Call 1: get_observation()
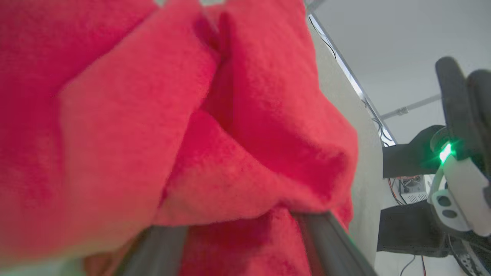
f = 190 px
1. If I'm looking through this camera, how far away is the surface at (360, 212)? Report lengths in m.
Close to 0.272 metres.
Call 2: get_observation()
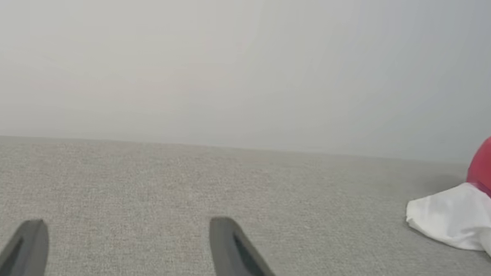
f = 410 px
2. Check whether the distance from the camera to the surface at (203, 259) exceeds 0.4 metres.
No.
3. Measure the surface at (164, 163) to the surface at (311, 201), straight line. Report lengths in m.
About 0.147 metres, straight-line.
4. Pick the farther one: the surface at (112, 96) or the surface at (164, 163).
The surface at (112, 96) is more distant.
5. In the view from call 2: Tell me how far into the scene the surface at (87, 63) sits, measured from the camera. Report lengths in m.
Depth: 0.601 metres.
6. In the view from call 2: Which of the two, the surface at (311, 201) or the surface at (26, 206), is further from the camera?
Probably the surface at (311, 201).
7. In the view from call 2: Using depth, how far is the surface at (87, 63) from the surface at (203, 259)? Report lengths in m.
roughly 0.426 metres
